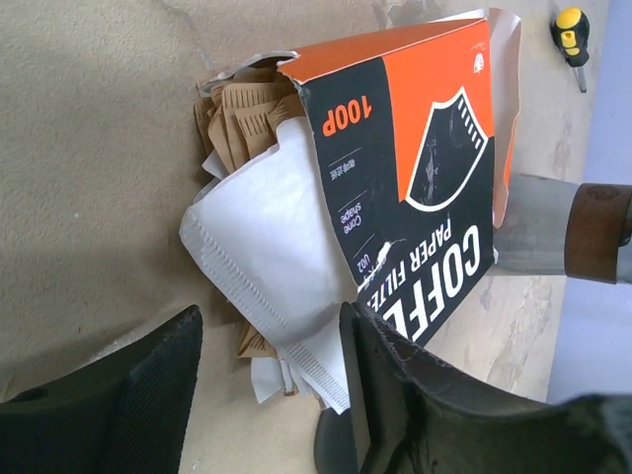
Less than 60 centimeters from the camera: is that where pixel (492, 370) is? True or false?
true
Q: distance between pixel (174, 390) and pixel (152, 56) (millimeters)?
About 104 millimeters, straight-line.
